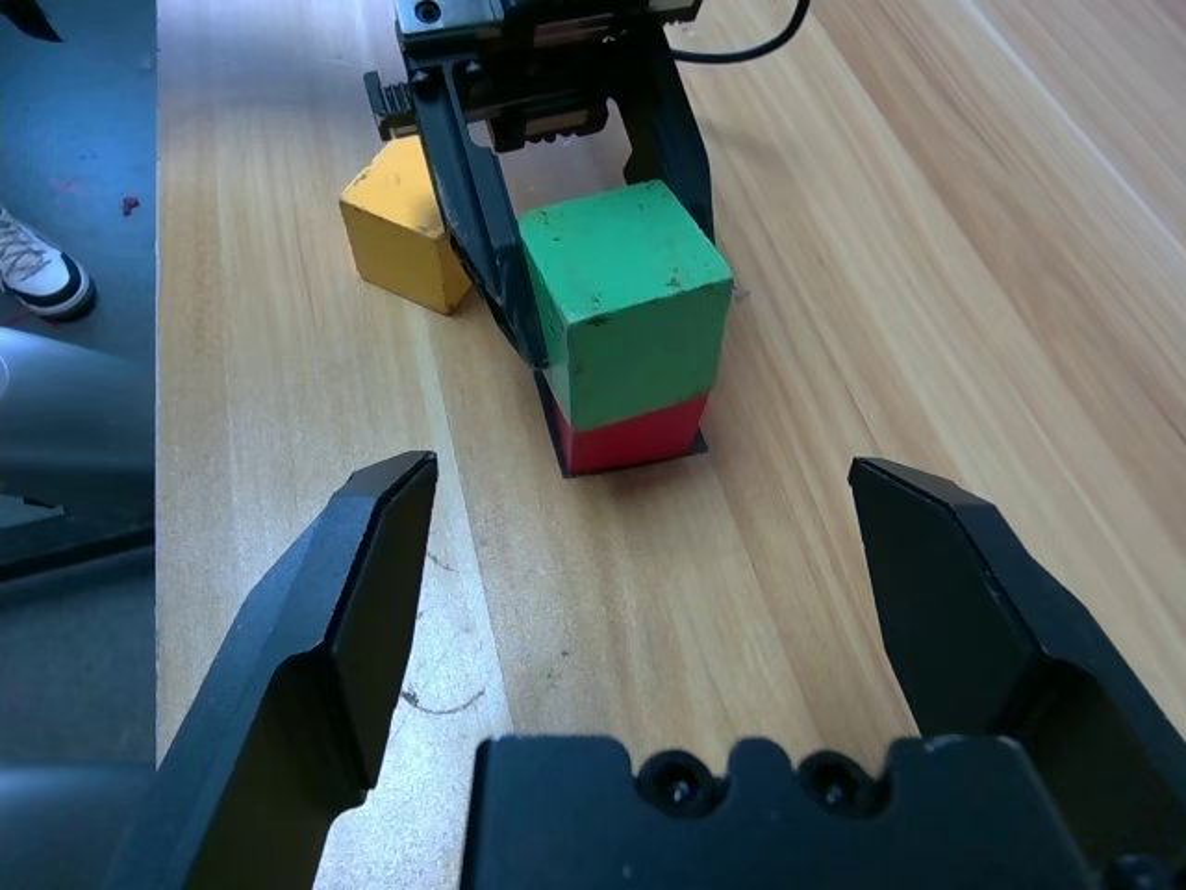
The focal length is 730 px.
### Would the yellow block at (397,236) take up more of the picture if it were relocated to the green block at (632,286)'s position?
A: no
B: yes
B

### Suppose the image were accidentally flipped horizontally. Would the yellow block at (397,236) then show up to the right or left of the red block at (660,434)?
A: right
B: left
A

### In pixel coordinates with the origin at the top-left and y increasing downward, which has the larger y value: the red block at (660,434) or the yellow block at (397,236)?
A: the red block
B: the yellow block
A

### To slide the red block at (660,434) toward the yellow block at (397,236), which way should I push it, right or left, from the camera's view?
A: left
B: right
A

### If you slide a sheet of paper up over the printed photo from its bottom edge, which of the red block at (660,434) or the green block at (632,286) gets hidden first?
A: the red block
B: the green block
A

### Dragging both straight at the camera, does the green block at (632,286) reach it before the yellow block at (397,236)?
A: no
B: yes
B

